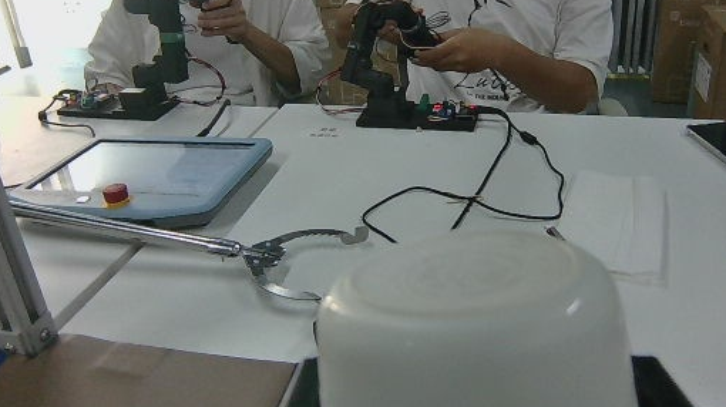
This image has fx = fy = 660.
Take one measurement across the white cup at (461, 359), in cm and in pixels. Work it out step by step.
Actual size ≈ 5.8 cm
Edges: (318, 359), (631, 359)
Apparent size = 631 - 318 = 313 px
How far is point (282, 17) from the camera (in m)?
1.551
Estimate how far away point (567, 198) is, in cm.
86.6
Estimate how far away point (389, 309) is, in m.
0.114
